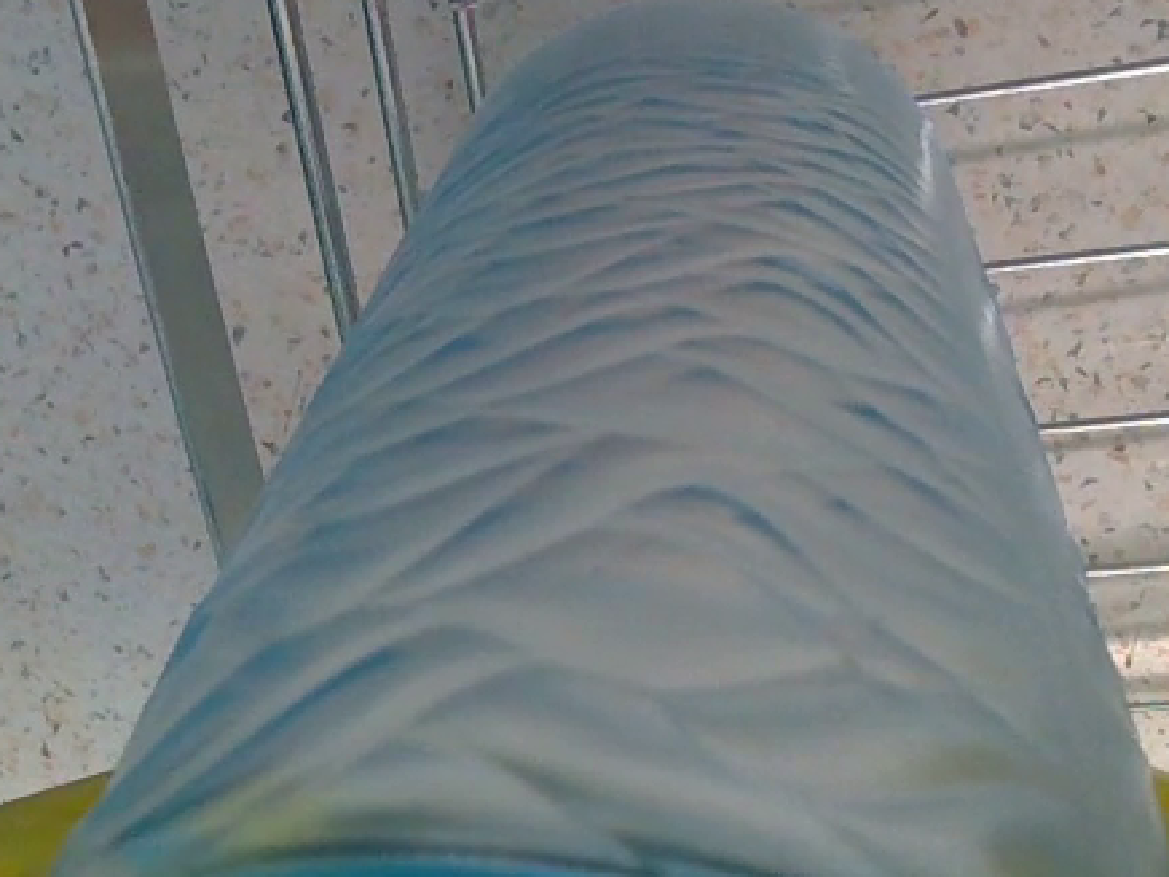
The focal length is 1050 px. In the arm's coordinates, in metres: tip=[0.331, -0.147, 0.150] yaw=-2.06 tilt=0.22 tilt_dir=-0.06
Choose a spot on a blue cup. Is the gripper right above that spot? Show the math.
Blue cup: pixel (631, 540)
Where the gripper would land: (682, 419)
Error right in the picture ≈ 0.002 m
Error up in the picture ≈ 0.034 m (measured in the arm's xy plane; from this camera angle, the point appears below the landing spot)
Picture right, in the arm's axes = (cos(yaw), sin(yaw)) = (cos(-2.06), sin(-2.06)) = (-0.470, -0.883)
Picture up, in the arm's axes = (-sin(yaw), cos(yaw)) = (0.883, -0.470)
Move = error right × picture right + error up × picture up = 0.002 × (-0.470, -0.883) + 0.034 × (0.883, -0.470) = (0.029, -0.018) m
New position = tip + move = (0.331, -0.147) + (0.029, -0.018) = (0.360, -0.165) m
Length of the move = √(0.029² + (-0.018)²) = 0.034 m
Lined up (within 0.02 m)? 0.034 ≥ 0.02, so no
